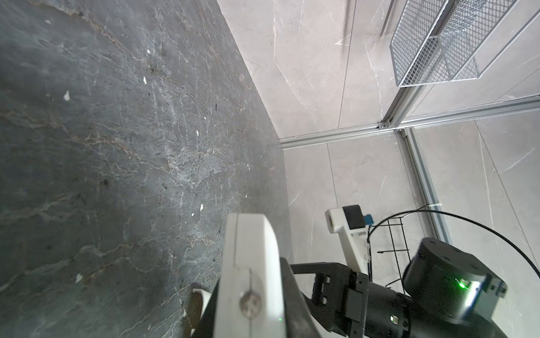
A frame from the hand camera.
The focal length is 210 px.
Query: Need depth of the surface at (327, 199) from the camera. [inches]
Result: 33.4 inches
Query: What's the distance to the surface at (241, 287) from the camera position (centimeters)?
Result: 6.5 centimeters
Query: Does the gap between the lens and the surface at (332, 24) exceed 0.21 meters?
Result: yes
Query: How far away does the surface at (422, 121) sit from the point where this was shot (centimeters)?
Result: 81.0 centimeters
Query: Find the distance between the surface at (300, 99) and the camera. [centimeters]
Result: 63.8 centimeters
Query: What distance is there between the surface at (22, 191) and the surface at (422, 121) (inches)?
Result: 39.3 inches
